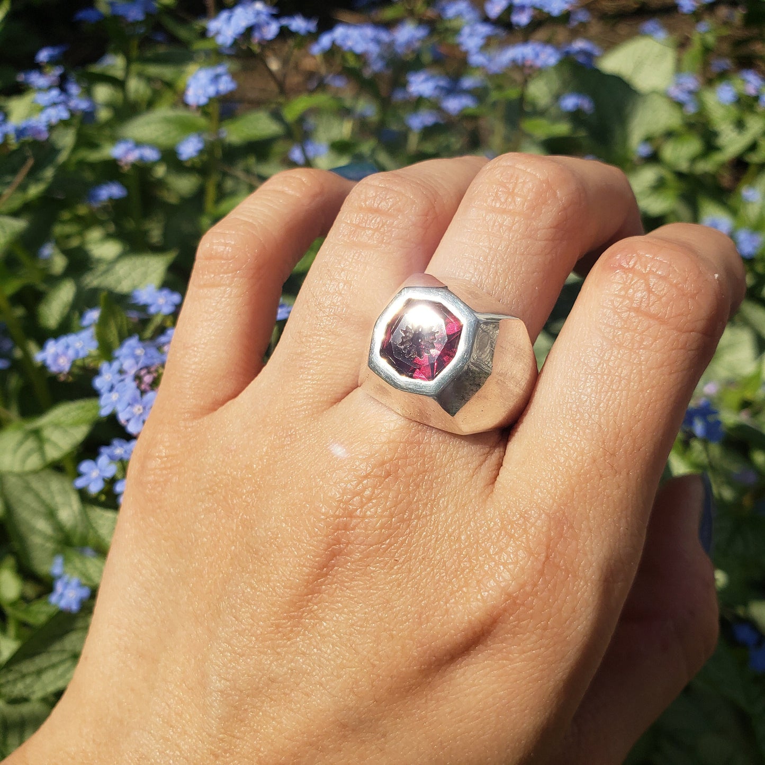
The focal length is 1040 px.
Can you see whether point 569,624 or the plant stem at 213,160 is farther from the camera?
The plant stem at 213,160.
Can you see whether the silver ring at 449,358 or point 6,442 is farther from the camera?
Point 6,442.
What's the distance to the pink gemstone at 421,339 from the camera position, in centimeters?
14.8 centimeters.
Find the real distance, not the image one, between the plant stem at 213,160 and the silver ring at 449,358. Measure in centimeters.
18.5 centimeters.
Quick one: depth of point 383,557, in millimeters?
154 millimeters.
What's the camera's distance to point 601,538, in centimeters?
15.2 centimeters.
